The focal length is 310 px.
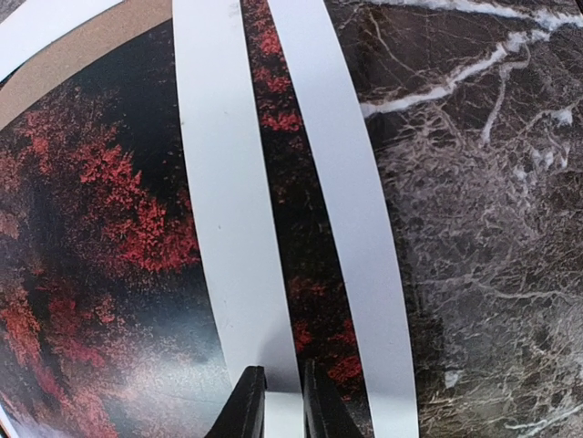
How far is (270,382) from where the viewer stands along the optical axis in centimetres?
9.8

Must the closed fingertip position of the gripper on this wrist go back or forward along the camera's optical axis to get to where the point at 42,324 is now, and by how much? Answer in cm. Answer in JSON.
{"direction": "forward", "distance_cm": 2.4}

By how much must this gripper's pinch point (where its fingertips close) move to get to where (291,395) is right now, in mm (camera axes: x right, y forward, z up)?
(3, 4, -9)

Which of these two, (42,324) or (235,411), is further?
(42,324)

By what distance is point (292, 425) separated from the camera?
9.9 cm

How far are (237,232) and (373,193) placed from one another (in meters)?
0.042

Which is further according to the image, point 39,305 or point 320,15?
point 39,305

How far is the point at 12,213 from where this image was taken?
114mm

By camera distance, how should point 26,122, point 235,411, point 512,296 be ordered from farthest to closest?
1. point 26,122
2. point 512,296
3. point 235,411

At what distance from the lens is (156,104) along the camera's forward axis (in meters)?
0.096

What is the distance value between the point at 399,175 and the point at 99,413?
17.2cm

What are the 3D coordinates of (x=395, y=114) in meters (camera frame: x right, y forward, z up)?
(0.035, 0.090, 0.033)

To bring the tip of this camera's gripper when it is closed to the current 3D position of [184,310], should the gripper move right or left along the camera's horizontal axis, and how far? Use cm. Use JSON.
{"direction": "left", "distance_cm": 3.4}

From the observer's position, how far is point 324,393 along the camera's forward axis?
0.072m

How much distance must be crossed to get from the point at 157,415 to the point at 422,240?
0.128 meters

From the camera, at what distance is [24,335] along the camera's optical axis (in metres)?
0.122

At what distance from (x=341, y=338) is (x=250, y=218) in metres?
0.047

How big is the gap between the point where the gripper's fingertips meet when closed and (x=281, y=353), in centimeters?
0.9

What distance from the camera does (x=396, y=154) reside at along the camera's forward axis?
0.299ft

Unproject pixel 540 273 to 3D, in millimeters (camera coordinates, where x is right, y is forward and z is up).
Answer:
(93, 85, -19)

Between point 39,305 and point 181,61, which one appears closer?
point 181,61

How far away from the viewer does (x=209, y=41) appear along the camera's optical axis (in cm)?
9.1

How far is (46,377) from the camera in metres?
0.123

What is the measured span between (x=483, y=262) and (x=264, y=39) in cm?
10.2

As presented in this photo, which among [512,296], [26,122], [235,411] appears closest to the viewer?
[235,411]

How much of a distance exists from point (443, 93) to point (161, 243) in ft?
0.346

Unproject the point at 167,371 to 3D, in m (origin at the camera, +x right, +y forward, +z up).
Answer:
(-0.045, 0.106, -0.059)
